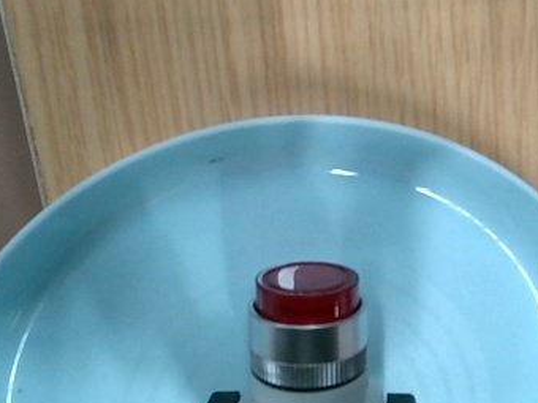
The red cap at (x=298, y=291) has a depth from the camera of 129 millimeters.
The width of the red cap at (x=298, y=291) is 22 millimeters.
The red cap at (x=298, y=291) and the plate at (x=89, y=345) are 65 millimeters apart.
